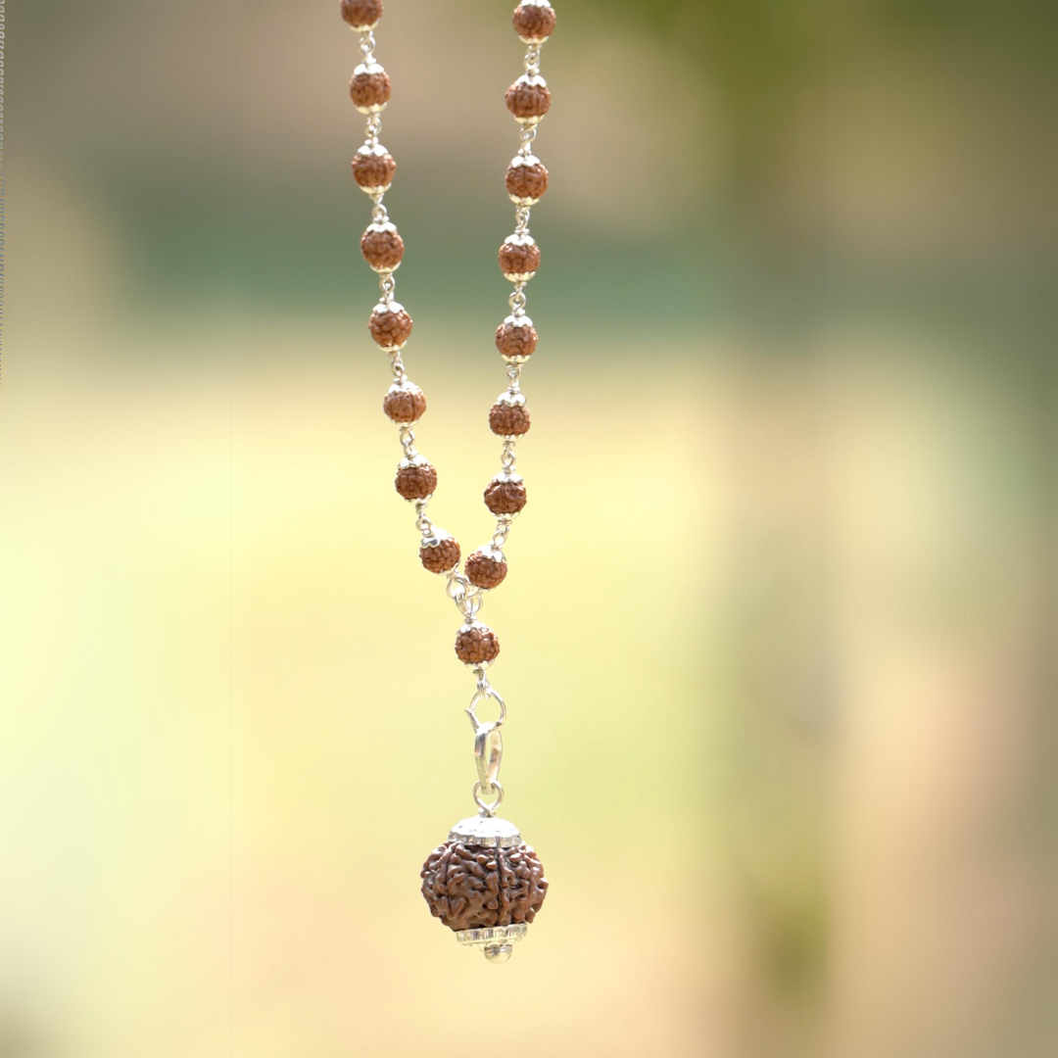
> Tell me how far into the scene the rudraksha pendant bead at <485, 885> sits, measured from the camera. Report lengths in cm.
32.5 centimetres
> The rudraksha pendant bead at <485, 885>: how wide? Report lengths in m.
0.021 metres
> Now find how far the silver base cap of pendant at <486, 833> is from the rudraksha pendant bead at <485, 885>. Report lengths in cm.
0.9 centimetres
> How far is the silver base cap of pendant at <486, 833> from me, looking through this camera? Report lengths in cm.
33.0 centimetres
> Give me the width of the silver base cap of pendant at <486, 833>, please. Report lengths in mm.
12 millimetres
